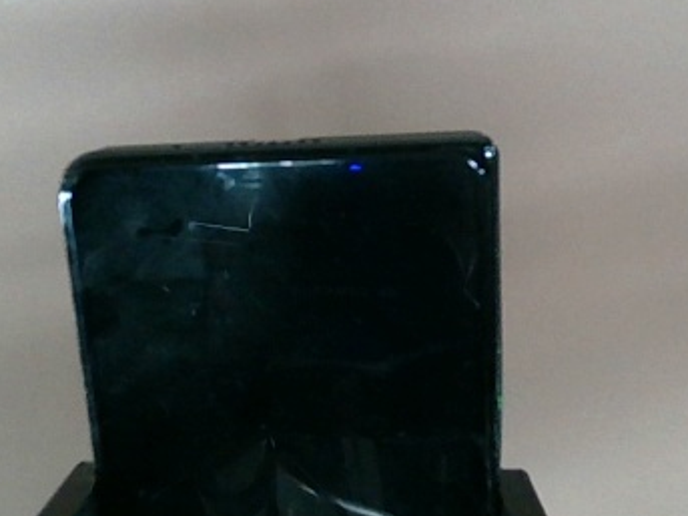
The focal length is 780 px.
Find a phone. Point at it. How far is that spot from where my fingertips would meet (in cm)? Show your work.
Where the fingertips would meet: pixel (302, 495), depth ~ 16.4 cm
Phone: pixel (289, 302), depth ~ 13.1 cm
Ahead = object depth - fingertip depth = 13.1 - 16.4 = -3.3 cm
Right of the fingertips ~ 0.0 cm
Down from the fingertips ~ -4.5 cm
Distance = sqrt(ahead**2 + right**2 + down**2) = sqrt((-3.3)**2 + 0.0**2 + (-4.5)**2) = 5.6 cm
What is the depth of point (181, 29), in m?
0.292
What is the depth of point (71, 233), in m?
0.131
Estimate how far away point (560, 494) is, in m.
0.395
